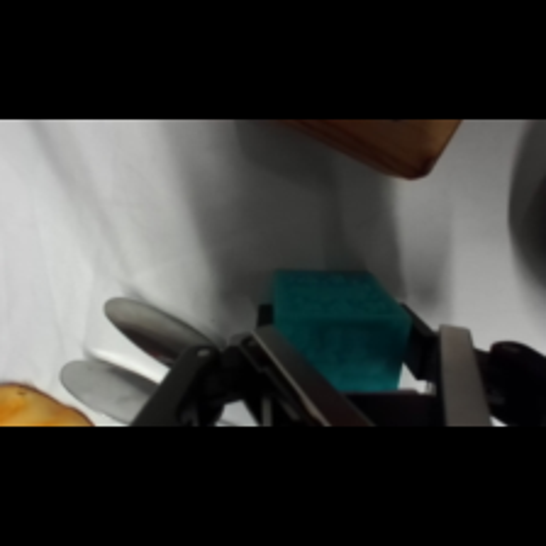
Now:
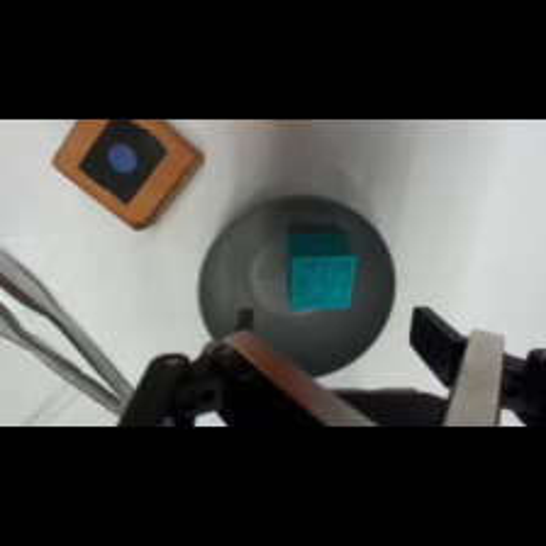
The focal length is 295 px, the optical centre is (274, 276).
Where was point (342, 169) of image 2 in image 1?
out of view
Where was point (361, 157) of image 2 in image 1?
out of view
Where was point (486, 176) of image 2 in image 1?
out of view
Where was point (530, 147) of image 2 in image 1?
out of view
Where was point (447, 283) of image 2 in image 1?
out of view
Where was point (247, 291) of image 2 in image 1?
out of view
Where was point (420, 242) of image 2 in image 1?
out of view
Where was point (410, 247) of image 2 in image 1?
out of view
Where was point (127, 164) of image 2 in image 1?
out of view
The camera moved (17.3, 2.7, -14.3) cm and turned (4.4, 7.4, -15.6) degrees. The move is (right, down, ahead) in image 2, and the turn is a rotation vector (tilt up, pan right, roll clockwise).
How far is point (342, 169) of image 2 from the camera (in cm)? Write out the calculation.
In image 1: out of view, so can't triangulate
Depth ~ 28.9 cm
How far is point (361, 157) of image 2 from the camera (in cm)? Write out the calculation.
In image 1: out of view, so can't triangulate
Depth ~ 28.7 cm
